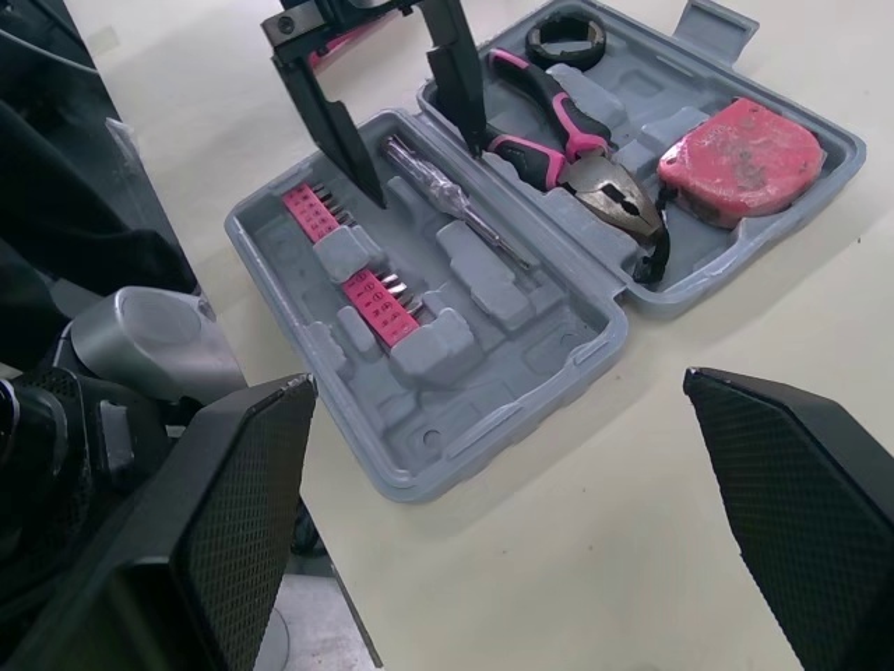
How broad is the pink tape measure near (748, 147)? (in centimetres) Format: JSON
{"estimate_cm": 5.7}
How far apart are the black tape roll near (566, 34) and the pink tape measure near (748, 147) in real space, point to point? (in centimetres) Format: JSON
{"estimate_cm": 14.4}
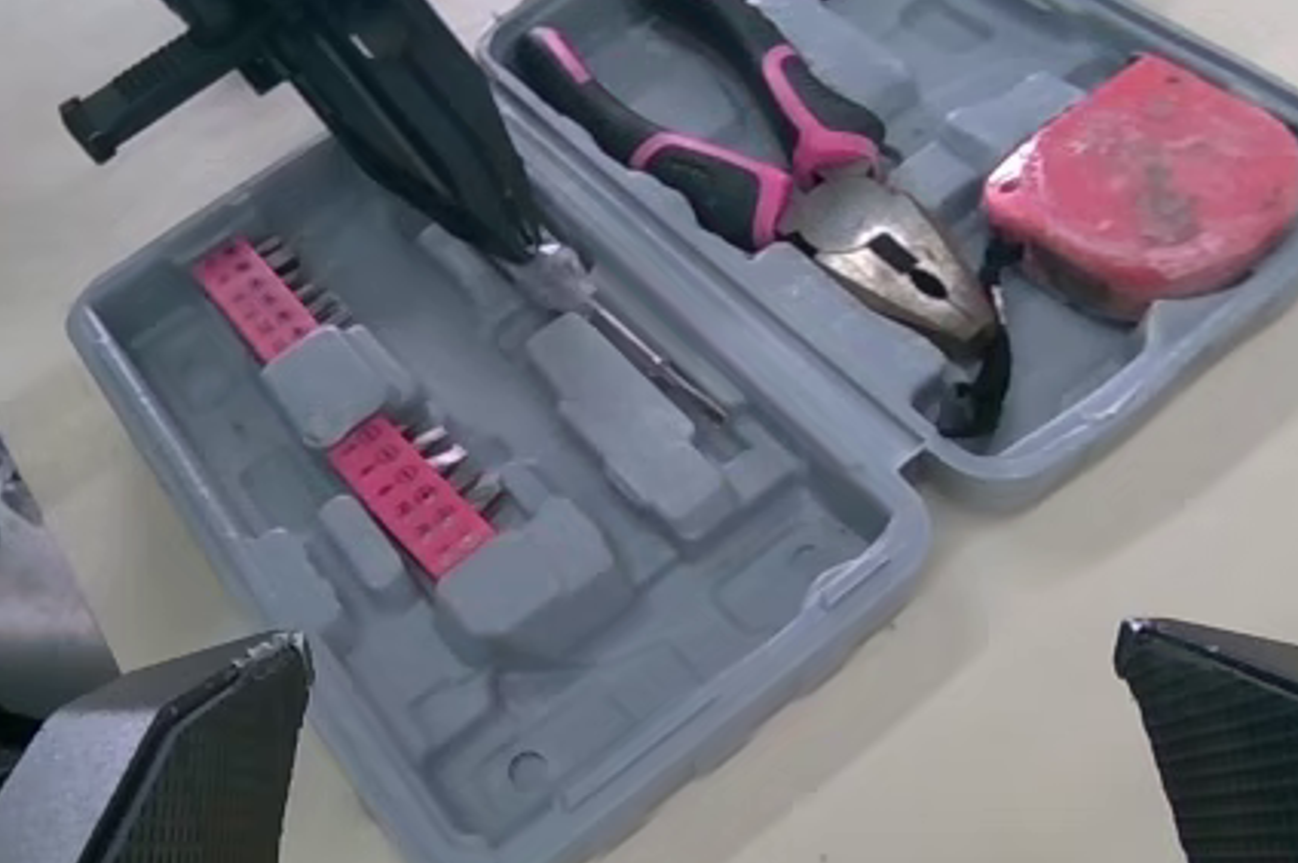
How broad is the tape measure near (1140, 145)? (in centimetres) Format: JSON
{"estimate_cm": 5.9}
